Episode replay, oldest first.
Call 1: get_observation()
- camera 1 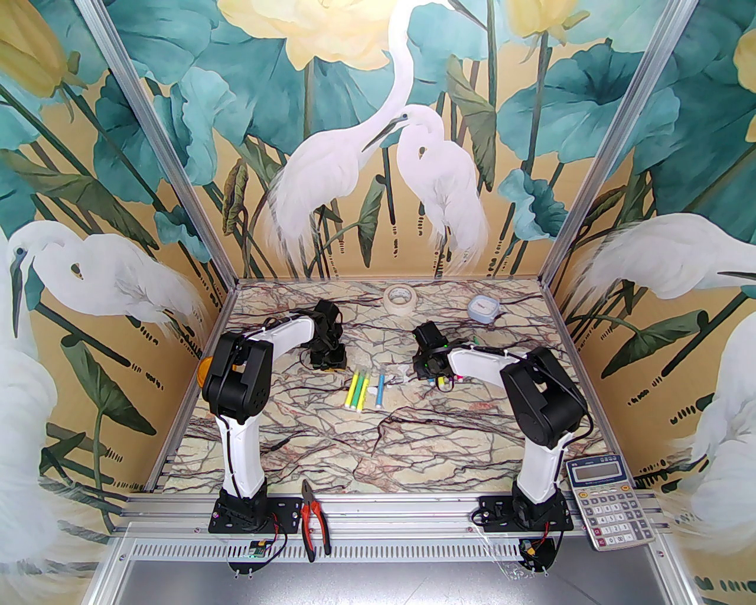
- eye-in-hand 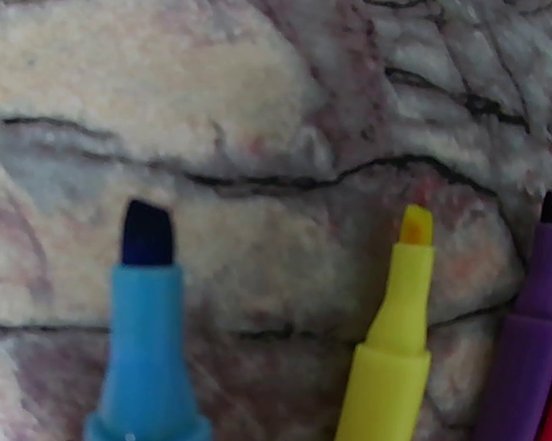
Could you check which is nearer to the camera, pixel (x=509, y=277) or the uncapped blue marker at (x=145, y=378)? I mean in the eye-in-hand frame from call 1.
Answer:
the uncapped blue marker at (x=145, y=378)
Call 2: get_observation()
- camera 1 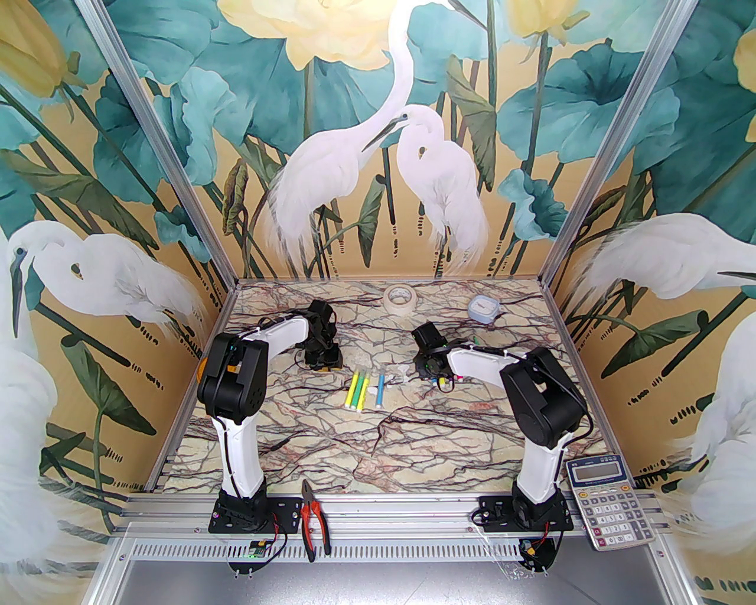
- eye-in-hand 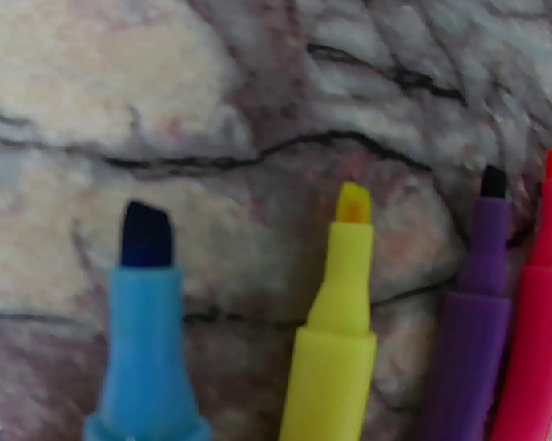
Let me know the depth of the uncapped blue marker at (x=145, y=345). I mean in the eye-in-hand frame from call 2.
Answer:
59 millimetres
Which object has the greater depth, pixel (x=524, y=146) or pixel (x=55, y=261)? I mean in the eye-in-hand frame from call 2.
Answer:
pixel (x=524, y=146)
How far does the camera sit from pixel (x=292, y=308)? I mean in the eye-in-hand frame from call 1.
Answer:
100 millimetres
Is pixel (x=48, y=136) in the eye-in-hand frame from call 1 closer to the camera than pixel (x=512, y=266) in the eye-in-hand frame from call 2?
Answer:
yes
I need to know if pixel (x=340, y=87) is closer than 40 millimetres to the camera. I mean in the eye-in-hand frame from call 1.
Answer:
no
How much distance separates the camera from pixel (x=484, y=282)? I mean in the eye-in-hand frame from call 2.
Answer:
102 millimetres
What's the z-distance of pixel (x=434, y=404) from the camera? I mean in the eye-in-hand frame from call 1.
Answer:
107 millimetres
